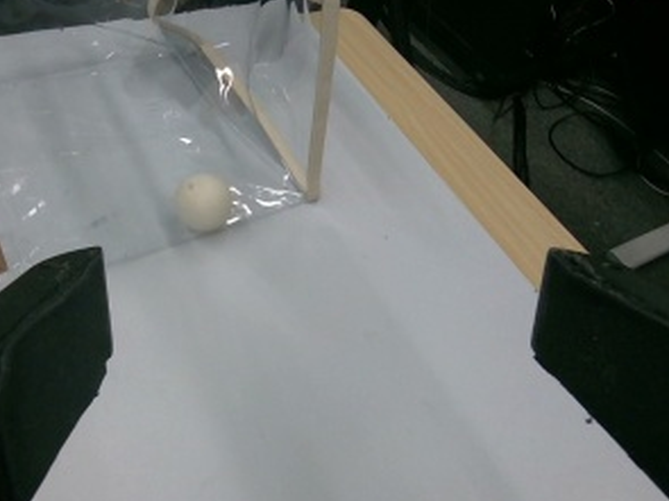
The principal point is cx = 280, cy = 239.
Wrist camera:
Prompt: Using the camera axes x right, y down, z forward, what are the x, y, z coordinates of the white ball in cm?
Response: [-5.1, -2.5, 33.3]

